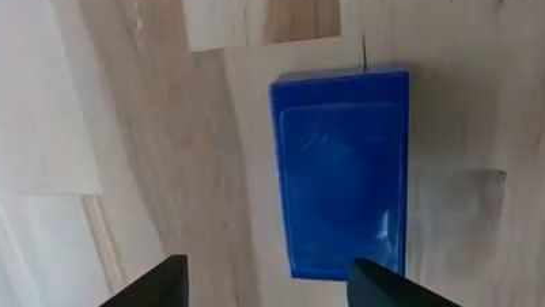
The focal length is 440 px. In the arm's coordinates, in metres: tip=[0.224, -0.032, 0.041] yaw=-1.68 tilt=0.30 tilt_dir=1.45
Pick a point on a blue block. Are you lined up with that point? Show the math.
Blue block: at (340, 174)
Where the gripper would land: (285, 244)
Gap right in the picture ≈ 0.015 m
Gap up in the picture ≈ 0.024 m
Picture right, in the arm's axes = (cos(yaw), sin(yaw)) = (cos(-1.68), sin(-1.68)) = (-0.109, -0.994)
Picture up, in the arm's axes = (-sin(yaw), cos(yaw)) = (0.994, -0.109)
Move = gap right × picture right + gap up × picture up = 0.015 × (-0.109, -0.994) + 0.024 × (0.994, -0.109) = (0.022, -0.018) m
New position = tip + move = (0.224, -0.032) + (0.022, -0.018) = (0.246, -0.050) m
Length of the move = √(0.022² + (-0.018)²) = 0.028 m
Lined up (within 0.02 m)? 0.028 ≥ 0.02, so no
